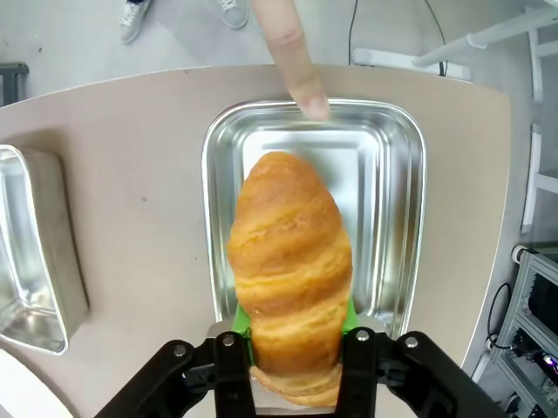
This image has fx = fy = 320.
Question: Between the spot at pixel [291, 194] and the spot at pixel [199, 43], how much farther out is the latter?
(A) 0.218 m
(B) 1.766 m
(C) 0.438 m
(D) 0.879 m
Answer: (D)

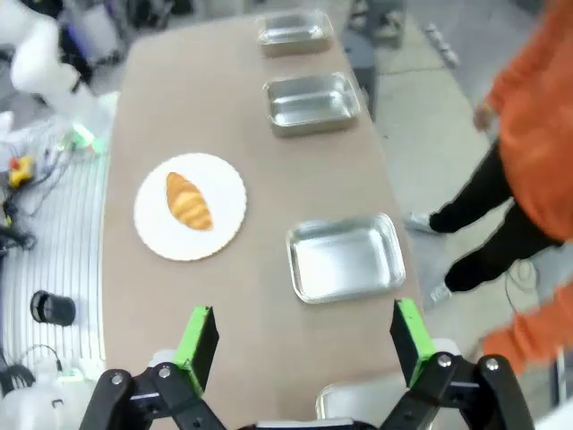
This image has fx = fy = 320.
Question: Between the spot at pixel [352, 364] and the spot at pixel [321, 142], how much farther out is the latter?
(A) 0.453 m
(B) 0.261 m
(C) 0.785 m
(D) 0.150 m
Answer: (D)

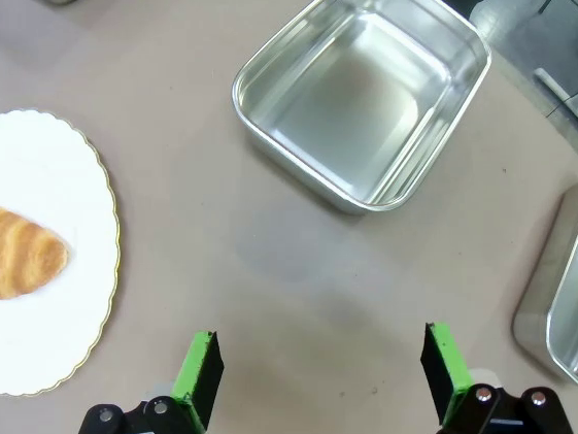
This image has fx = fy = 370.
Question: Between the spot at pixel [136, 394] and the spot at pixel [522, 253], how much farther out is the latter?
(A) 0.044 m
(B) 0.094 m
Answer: (A)

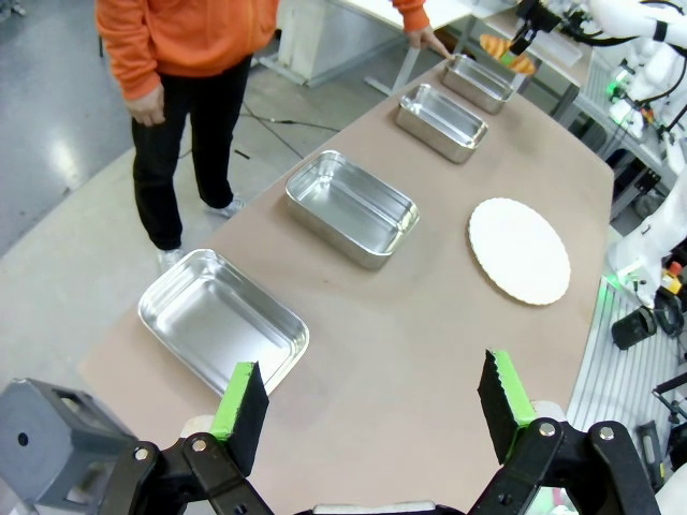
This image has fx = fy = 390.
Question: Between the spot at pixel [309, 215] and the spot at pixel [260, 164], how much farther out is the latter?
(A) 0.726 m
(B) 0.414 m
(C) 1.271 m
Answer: (C)

